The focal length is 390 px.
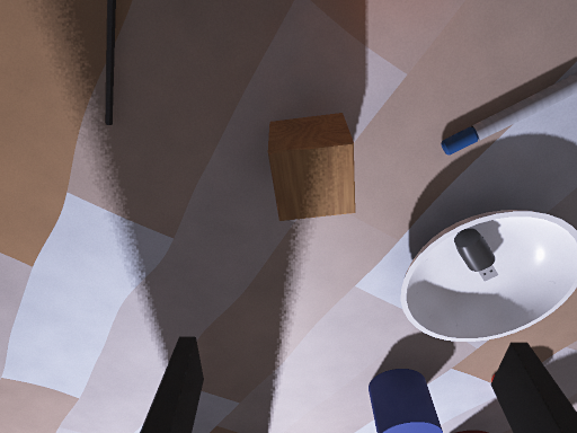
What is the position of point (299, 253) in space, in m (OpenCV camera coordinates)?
(0.006, 0.021, 0.218)

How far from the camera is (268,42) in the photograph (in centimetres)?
15.5

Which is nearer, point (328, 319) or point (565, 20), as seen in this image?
point (565, 20)

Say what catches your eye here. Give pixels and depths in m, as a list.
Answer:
- bowl [500,300]: 0.231 m
- block [312,166]: 0.150 m
- plug [476,253]: 0.196 m
- cylinder [402,403]: 0.262 m

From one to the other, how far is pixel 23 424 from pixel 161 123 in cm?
30.6

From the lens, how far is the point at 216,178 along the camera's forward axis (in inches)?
7.48

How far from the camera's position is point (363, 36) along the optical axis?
15.4 cm

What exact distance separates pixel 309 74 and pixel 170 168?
0.259 ft

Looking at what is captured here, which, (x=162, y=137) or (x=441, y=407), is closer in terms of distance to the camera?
(x=162, y=137)

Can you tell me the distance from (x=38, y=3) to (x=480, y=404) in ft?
1.25

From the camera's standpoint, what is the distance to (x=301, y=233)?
0.690 feet

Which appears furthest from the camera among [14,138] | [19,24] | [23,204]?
[23,204]

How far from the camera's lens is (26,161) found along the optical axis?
0.601 ft

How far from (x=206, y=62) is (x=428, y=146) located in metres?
0.11

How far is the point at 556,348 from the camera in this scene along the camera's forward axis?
0.27 metres

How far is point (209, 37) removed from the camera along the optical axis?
15.4cm

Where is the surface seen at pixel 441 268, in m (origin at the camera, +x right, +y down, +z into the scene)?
(0.088, 0.030, 0.221)

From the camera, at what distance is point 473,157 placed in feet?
0.61
